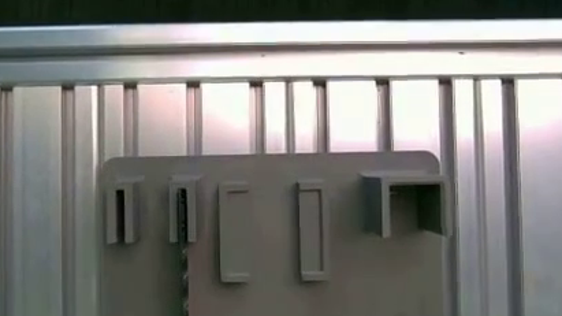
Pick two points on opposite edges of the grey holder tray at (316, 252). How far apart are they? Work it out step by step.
Physical span ~ 21.1 cm
Edges: (101, 298), (446, 290)
Span in pixels = sqrt((446 - 101)**2 + (298 - 290)**2) = 345 px
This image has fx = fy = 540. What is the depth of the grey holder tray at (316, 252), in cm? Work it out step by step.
Depth = focal length * physical span / span in pixels = 540 * 21.1 / 345 = 33.0 cm
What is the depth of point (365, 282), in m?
0.330
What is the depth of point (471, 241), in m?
0.336
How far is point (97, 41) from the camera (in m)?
0.341
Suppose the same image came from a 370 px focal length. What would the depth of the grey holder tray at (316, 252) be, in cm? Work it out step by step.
Depth = focal length * physical span / span in pixels = 370 * 21.1 / 345 = 22.6 cm
